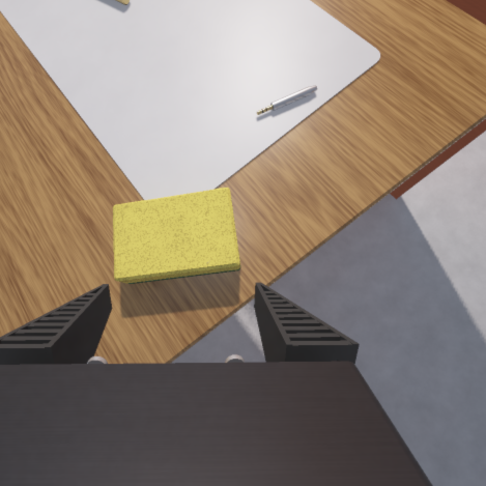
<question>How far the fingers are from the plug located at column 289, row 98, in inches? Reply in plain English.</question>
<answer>The separation between the fingertips and the plug located at column 289, row 98 measures 7.8 in.</answer>
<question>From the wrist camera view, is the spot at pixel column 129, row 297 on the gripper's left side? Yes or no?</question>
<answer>yes</answer>
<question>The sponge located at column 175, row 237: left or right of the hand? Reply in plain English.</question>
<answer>With respect to the fingers, the sponge located at column 175, row 237 is located on the left.</answer>
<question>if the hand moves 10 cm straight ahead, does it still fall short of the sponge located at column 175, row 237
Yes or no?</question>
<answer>no</answer>
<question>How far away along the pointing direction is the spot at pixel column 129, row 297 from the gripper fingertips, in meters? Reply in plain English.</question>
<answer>Looking down the gripper's axis, the fingertips are behind the spot at pixel column 129, row 297 by 0.089 m.</answer>
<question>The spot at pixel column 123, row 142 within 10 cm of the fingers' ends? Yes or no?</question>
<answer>no</answer>
